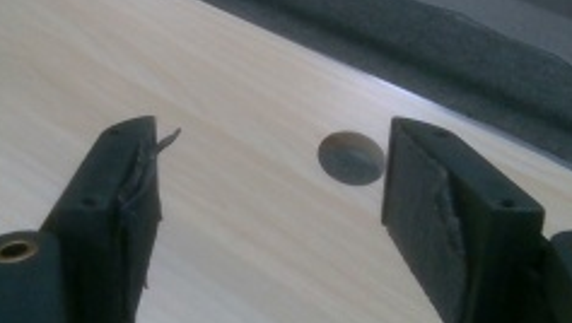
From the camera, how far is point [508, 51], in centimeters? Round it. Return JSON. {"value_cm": 150}
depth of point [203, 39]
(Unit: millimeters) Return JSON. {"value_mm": 457}
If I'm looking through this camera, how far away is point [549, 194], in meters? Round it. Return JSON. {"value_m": 0.40}
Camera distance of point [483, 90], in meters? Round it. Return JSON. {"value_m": 1.40}
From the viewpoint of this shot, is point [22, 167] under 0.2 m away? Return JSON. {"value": false}
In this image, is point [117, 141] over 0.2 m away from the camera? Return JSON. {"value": false}
